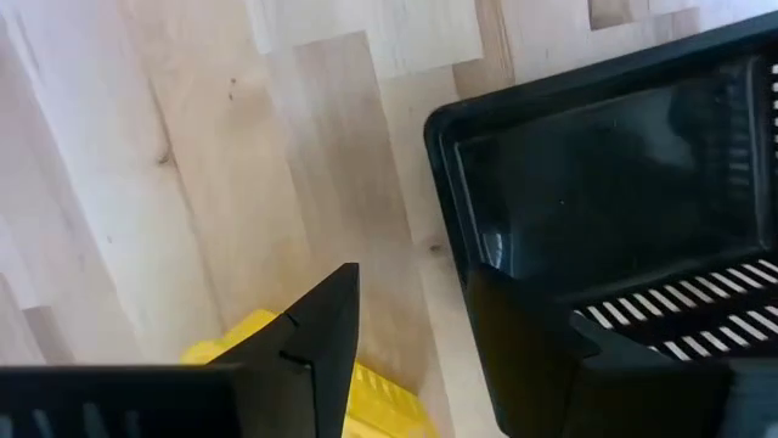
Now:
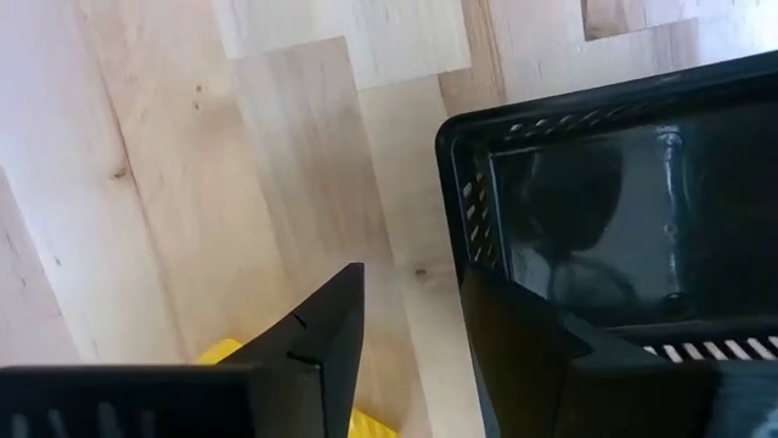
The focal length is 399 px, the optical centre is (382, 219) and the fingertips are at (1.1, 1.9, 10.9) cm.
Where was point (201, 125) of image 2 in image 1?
[235, 115]
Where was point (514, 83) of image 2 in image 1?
[523, 70]
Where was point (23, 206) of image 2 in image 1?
[80, 190]
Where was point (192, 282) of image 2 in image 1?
[228, 258]
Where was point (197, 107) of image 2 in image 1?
[231, 98]
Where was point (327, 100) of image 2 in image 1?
[349, 89]
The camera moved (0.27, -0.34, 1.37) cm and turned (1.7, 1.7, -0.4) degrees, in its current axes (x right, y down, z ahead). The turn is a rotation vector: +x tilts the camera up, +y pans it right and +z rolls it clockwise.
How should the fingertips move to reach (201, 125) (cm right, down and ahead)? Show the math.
Match in image 1: (235, 115)
Lens distortion: small
With the camera's turn undone = (235, 115) rotated by (-1.7, -1.7, 0.4) degrees = (223, 125)
Shift in x = 223 − 201 = 22 px
Pixels from centre = 223 − 382 = -159 px
Depth = (focal length × move right − pixels from centre × move ahead) / shift = (399 × 0.27 − (-159) × 1.37) / 22 = (107.73 − (-217.83)) / 22 = 325.56 / 22 = 14.8 cm
Right of the camera = (x − centre x) × depth / focal length = (201 − 382) × 14.8 / 399 = -6.7 cm
Down from the camera = (y − centre y) × depth / focal length = (125 − 219) × 14.8 / 399 = -3.5 cm
From the fingertips = (right, down, depth) − fingertips = (-6.7, -3.5, 14.8) − (1.1, 1.9, 10.9) = (-7.8, -5.4, 3.9) cm
Between the fingers? no
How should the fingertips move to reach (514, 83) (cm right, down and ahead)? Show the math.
Match in image 1: (523, 70)
Lens distortion: small
With the camera's turn undone = (523, 70) rotated by (-1.7, -1.7, 0.4) degrees = (509, 86)
Shift in x = 509 − 514 = -5 px, too small to triangulate
Depth ≈ 14.6 cm
Right of the camera = (x − centre x) × depth / focal length = (514 − 382) × 14.6 / 399 = 4.8 cm
Down from the camera = (y − centre y) × depth / focal length = (83 − 219) × 14.6 / 399 = -5.0 cm
From the fingertips = (right, down, depth) − fingertips = (4.8, -5.0, 14.6) − (1.1, 1.9, 10.9) = (3.7, -6.9, 3.7) cm
Between the fingers? no
